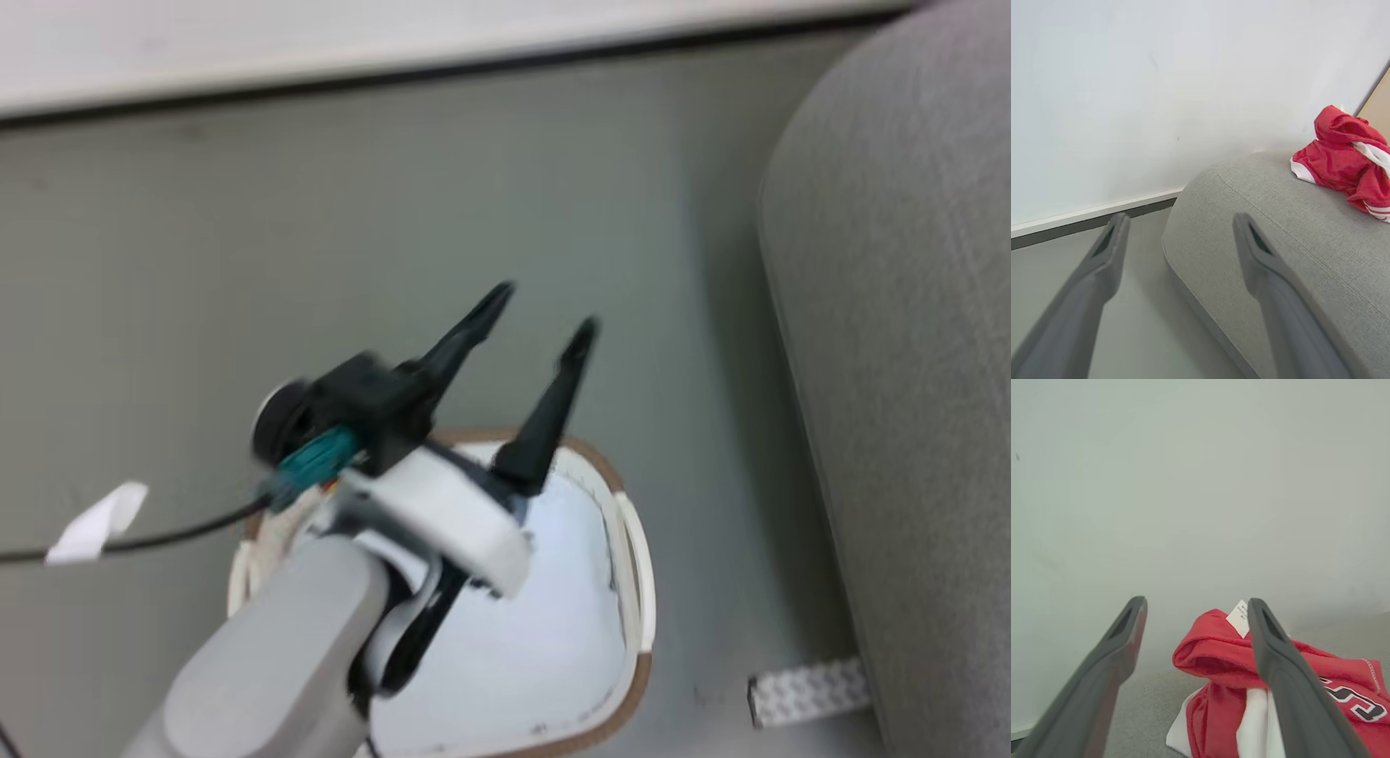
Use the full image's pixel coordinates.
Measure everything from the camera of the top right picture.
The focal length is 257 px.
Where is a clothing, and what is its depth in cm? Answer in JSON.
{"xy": [1359, 168], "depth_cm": 40.1}
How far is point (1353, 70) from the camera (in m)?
1.075
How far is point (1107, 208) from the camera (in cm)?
69.5
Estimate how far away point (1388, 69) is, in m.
1.230
